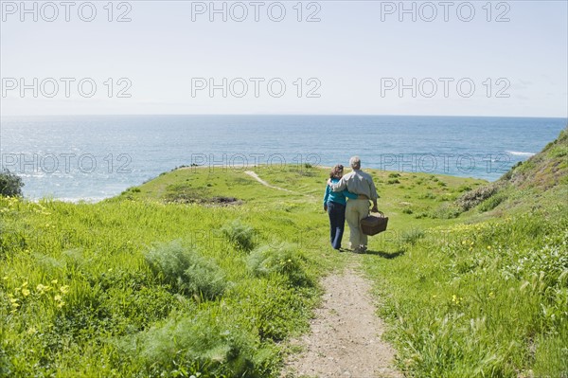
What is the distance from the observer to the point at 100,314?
6.15 meters

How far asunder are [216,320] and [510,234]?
8705 millimetres

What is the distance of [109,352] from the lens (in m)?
5.18

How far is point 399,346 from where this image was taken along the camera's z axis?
6449 mm

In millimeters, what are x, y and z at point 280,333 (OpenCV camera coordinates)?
(-56, 2438, 6871)

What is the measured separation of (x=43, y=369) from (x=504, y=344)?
5887mm

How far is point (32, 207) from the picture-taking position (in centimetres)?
1132

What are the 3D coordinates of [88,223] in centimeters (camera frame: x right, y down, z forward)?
(-546, 95, 1134)

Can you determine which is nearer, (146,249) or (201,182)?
(146,249)

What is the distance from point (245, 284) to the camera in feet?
27.0

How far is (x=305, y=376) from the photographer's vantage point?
221 inches

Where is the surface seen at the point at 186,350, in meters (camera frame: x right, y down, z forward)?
(-1.21, 2.01, 5.07)

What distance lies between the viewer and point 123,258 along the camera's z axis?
801cm

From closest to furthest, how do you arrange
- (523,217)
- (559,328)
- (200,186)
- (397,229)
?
(559,328), (523,217), (397,229), (200,186)

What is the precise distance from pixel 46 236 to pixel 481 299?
895 centimetres

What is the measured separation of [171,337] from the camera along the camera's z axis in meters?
5.20

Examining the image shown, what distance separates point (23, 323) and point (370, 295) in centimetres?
675

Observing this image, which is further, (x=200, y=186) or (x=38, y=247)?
(x=200, y=186)

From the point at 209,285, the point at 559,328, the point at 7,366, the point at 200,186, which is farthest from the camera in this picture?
the point at 200,186

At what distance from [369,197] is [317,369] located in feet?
27.9

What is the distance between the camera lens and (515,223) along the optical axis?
1173 cm

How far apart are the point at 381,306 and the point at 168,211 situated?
9.51 meters

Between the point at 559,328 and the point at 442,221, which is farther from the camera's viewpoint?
the point at 442,221
